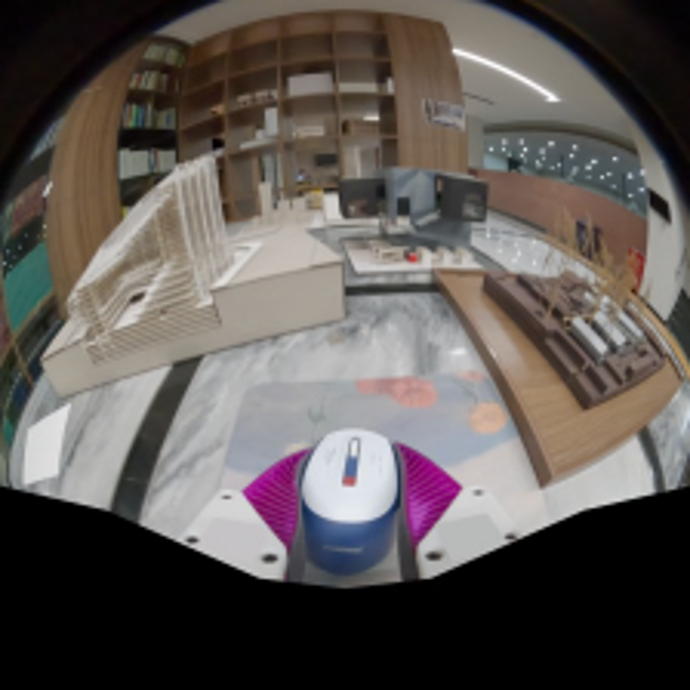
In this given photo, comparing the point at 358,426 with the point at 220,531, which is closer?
the point at 220,531

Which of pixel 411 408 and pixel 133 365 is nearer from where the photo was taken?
pixel 411 408

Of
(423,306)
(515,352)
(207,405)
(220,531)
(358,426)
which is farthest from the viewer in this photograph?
(423,306)

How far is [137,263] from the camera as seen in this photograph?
0.328 m

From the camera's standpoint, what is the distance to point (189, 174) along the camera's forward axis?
0.230m

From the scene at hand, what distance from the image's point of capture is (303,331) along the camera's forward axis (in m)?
0.363

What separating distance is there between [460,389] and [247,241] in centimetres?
44.8

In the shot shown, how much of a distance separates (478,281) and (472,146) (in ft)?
22.845

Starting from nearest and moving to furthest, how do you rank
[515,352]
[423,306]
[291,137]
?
[515,352] → [423,306] → [291,137]

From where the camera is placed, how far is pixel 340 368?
0.297 m

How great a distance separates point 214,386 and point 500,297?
0.426 meters

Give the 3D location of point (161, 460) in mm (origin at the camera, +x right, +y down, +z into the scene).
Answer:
(-176, 111, 194)

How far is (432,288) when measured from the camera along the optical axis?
461 millimetres

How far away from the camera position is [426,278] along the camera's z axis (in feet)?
1.629

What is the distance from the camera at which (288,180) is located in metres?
2.477

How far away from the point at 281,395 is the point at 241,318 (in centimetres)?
12.2

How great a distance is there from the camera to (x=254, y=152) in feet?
7.147

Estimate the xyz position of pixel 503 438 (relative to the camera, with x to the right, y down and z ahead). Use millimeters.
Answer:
(142, 85, 201)

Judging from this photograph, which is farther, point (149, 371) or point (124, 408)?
point (149, 371)

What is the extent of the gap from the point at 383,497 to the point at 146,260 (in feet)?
1.502

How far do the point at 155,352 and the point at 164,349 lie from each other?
1.6 centimetres

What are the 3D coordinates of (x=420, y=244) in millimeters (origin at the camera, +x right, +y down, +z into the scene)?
(163, -217, 545)

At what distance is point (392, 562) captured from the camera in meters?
0.130
